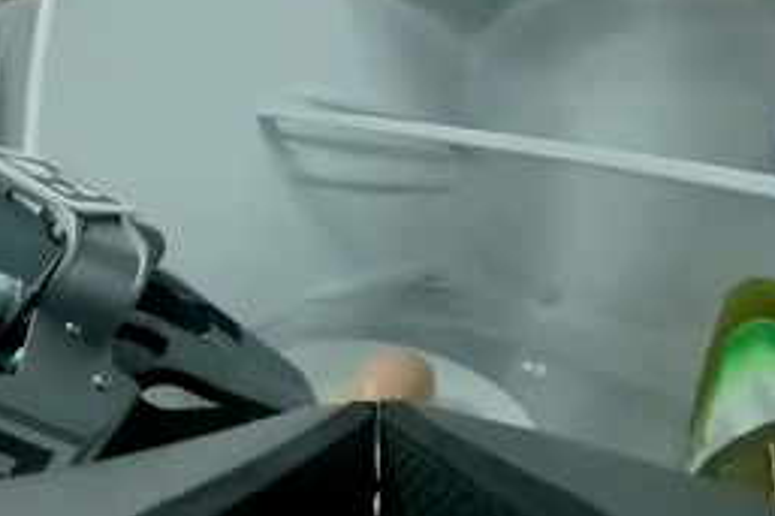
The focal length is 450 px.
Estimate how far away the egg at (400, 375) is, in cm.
22.2
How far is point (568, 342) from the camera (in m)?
0.432
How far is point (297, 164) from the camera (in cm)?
35.0
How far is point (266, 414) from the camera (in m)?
0.182
